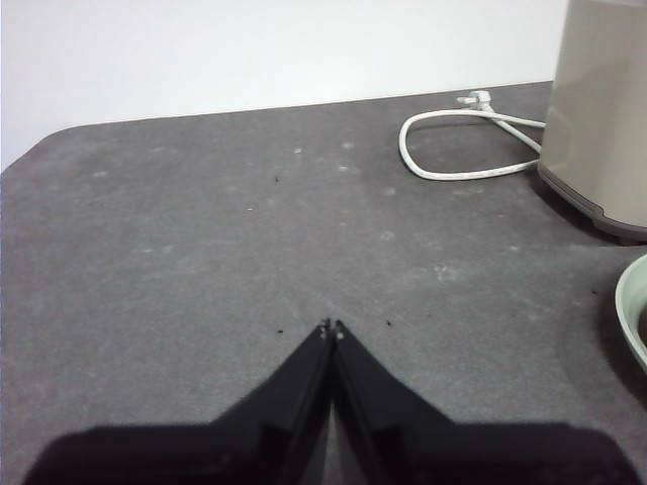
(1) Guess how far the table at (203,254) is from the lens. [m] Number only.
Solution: 0.395
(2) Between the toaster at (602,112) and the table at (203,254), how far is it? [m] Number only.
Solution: 0.332
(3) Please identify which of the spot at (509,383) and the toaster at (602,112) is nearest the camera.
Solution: spot at (509,383)
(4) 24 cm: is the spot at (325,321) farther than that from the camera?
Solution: yep
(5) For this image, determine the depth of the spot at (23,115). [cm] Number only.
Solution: 70.2
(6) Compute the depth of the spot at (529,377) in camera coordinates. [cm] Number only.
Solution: 26.4
